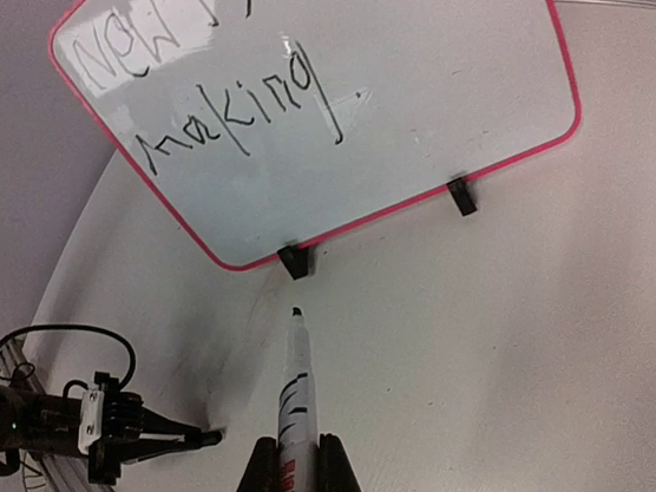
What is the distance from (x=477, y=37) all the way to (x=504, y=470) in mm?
291

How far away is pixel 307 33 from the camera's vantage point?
243mm

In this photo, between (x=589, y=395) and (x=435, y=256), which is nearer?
(x=589, y=395)

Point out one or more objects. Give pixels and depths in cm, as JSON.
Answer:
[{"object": "black-and-white marker pen", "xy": [297, 393], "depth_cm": 10.5}]

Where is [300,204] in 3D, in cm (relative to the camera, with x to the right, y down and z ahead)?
(-2.3, -3.4, 33.4)

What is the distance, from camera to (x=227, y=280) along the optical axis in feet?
1.380

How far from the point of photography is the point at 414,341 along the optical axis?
301 mm

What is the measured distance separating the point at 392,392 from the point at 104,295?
17.63 inches

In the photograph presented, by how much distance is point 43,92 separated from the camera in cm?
59.5

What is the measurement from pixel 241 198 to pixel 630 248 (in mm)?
312

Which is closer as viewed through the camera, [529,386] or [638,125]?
[529,386]

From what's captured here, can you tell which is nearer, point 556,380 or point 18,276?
point 556,380

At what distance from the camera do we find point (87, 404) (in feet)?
0.830

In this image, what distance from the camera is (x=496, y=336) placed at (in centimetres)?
27.3

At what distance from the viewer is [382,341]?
313mm

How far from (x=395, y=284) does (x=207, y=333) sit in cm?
20.5

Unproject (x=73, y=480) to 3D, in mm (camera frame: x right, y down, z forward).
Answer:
(-326, 309, 395)

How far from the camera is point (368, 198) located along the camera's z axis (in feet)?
1.070
